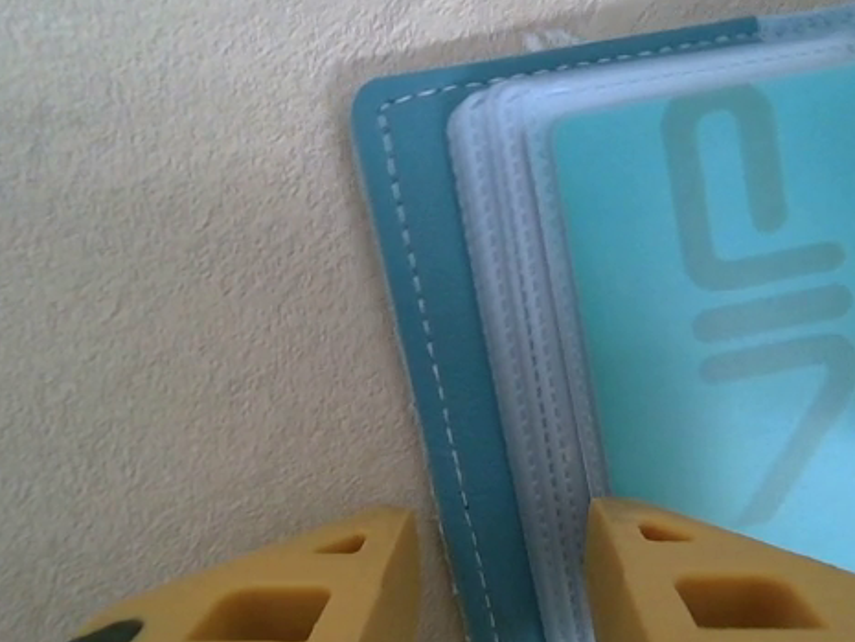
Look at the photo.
Required end-effector translation to the teal credit card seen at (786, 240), in cm? A rough figure will do. Don't use digits.

Four centimetres to the right, then four centimetres up, then two centimetres forward

